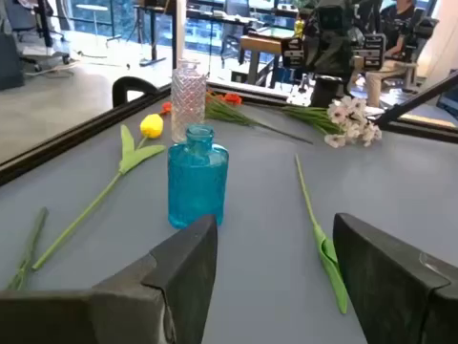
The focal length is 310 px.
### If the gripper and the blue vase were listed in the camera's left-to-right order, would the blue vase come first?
Yes

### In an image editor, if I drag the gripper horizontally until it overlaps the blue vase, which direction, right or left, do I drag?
Left

